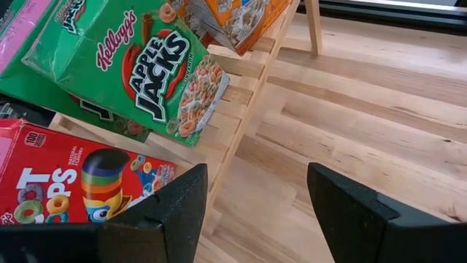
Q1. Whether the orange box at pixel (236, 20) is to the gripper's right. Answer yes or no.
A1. No

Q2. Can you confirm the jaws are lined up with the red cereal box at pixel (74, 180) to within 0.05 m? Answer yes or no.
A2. No

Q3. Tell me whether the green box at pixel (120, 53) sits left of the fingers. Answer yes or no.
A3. Yes

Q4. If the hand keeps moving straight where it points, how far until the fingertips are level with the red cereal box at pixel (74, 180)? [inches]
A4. 0.7 in

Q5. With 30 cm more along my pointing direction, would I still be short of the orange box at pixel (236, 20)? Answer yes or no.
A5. No

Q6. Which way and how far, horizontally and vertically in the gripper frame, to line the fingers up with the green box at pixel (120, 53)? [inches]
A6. Left: 3.0 in / up: 2.0 in

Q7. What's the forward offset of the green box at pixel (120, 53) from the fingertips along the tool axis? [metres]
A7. 0.042 m

